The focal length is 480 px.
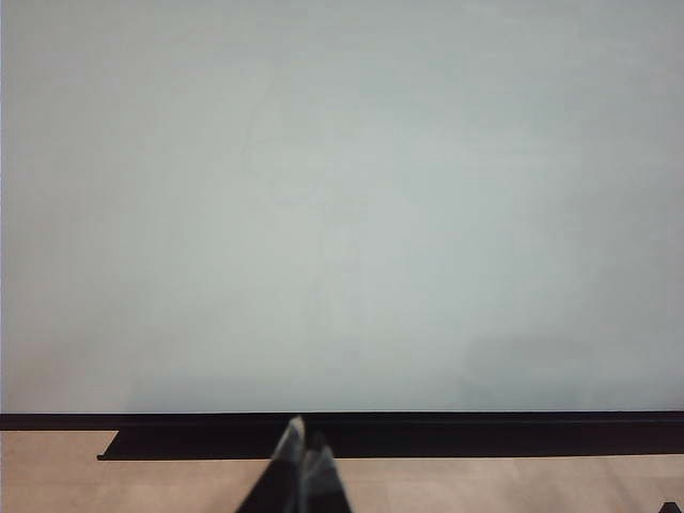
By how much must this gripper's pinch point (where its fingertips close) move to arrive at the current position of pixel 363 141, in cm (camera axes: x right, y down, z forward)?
(2.1, -14.3, 34.4)

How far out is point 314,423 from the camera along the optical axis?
1.816 ft

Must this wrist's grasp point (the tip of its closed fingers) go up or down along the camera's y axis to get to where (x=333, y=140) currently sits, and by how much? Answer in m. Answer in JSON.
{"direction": "up", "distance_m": 0.144}

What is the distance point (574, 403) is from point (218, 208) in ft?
1.509

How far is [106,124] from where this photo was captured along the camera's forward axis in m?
0.426

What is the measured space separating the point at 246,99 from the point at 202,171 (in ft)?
0.253

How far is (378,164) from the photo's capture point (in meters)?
0.448

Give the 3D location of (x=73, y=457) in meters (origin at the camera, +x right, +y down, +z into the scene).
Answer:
(-0.288, 0.208, 0.505)

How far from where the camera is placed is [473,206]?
46.9 cm

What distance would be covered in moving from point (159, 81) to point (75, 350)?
299 millimetres

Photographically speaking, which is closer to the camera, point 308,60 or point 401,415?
point 308,60

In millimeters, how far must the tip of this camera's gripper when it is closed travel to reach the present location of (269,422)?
483

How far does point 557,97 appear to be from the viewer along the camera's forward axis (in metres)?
0.432

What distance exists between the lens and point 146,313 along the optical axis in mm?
504

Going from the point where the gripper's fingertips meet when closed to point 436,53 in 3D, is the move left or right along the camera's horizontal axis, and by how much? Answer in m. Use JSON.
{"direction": "right", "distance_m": 0.082}

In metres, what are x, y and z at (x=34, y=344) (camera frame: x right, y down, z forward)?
(-0.334, 0.092, 0.515)

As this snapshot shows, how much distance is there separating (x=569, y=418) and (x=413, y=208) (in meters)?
0.320

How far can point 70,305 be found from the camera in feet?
1.629

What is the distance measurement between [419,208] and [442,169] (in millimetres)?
43

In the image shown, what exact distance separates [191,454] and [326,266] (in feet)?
0.795

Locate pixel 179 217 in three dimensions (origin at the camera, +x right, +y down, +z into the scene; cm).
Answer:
(-16.3, -3.8, 46.2)

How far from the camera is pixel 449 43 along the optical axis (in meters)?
0.410

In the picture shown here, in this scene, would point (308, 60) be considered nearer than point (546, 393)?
Yes

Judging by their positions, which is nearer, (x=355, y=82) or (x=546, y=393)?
(x=355, y=82)

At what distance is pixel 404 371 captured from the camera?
0.547 m
